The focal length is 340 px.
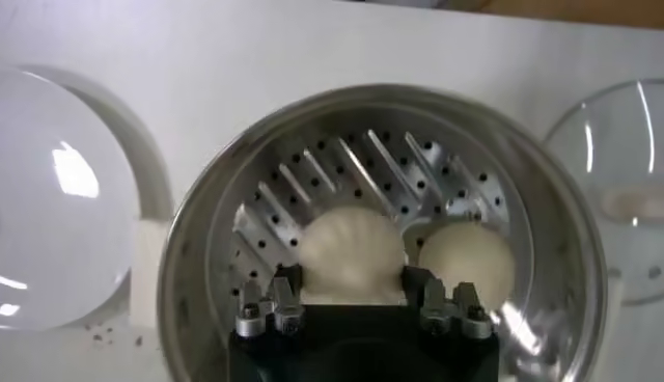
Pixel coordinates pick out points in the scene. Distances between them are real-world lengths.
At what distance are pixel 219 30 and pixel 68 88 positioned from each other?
0.648 ft

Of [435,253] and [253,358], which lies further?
[435,253]

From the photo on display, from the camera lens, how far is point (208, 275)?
27.8 centimetres

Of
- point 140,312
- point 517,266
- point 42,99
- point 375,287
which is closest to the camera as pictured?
point 375,287

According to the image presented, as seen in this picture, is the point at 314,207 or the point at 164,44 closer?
the point at 314,207

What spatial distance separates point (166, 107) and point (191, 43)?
0.082m

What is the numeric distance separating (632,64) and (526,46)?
13.5 centimetres

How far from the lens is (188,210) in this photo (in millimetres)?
211

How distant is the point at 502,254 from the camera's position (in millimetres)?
254

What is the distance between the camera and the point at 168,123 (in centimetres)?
41.5

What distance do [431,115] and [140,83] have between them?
348 millimetres

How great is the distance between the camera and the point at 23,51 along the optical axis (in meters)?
0.401

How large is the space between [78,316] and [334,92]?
457 mm

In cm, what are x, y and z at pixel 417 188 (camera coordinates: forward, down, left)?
(28.5, -0.3, -6.8)

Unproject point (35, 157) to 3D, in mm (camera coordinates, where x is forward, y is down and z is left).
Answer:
(418, -44, 372)

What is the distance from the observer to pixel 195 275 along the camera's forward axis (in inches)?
10.34

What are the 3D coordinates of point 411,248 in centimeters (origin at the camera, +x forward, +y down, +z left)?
(29.1, 4.8, -6.5)

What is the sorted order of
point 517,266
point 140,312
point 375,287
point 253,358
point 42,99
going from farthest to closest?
point 42,99, point 517,266, point 140,312, point 375,287, point 253,358

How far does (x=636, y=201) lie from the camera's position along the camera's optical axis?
1.281 feet

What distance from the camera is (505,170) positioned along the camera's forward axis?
275 millimetres

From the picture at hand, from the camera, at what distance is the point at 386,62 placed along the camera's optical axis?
41.3 centimetres

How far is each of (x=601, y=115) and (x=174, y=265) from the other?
50.5cm
